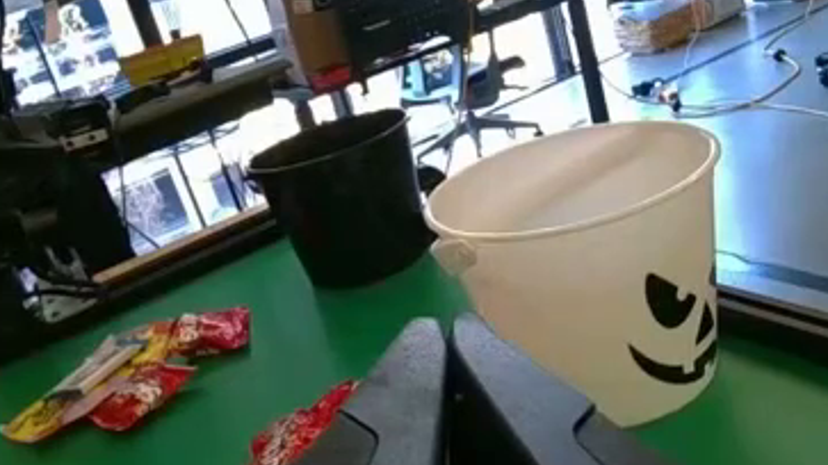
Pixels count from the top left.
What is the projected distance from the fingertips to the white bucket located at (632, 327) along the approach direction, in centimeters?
20.4 cm
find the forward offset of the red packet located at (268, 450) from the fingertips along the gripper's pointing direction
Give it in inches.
9.7 in
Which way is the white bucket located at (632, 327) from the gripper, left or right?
right
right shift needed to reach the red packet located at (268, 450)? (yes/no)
no
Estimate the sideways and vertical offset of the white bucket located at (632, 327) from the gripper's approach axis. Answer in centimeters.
right: 10.4 cm, down: 10.7 cm
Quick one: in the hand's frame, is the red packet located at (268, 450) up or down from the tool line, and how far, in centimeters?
down: 20.8 cm
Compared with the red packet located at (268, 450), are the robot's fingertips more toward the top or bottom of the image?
top
